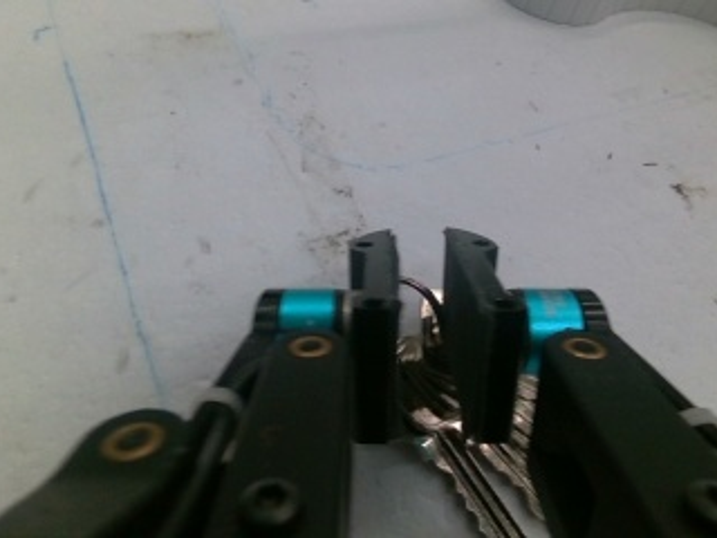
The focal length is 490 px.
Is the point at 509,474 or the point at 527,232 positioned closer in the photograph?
the point at 509,474

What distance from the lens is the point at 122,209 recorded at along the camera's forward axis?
123mm

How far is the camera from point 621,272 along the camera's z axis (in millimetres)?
134

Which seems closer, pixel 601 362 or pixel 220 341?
pixel 601 362

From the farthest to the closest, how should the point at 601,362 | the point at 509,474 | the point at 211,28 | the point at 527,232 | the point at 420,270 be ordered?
the point at 211,28 → the point at 527,232 → the point at 420,270 → the point at 509,474 → the point at 601,362

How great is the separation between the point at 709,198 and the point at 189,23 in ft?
0.617

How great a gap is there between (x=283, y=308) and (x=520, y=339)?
39 millimetres

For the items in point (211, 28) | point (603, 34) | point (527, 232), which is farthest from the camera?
point (603, 34)

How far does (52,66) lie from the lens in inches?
5.90

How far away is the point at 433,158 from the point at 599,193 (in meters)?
0.054

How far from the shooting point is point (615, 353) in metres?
0.068

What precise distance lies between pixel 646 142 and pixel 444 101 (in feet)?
0.245

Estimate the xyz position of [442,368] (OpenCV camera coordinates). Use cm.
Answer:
(1.7, 2.0, 9.7)

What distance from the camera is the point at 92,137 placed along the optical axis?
13.6 cm

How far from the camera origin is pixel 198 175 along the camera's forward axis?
13.3 cm

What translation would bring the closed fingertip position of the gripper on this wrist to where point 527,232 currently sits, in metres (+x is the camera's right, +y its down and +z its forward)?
(0.034, -0.017, 0.026)

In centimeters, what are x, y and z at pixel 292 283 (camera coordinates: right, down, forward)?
(-1.6, 0.3, 11.8)

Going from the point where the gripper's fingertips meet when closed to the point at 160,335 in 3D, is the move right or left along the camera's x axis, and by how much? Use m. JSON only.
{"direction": "left", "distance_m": 0.057}

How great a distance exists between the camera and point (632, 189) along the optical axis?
0.154m

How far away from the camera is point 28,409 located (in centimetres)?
9.5

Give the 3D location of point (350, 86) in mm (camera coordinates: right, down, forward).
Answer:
(-3, -62, 163)

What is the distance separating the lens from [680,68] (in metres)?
0.202

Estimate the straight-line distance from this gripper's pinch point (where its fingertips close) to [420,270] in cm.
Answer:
0.6

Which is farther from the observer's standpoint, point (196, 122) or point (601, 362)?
point (196, 122)

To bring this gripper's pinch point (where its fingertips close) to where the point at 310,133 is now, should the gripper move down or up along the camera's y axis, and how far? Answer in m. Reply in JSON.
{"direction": "up", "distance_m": 0.048}

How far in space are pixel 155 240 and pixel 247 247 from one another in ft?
0.072

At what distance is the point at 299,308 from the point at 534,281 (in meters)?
0.074
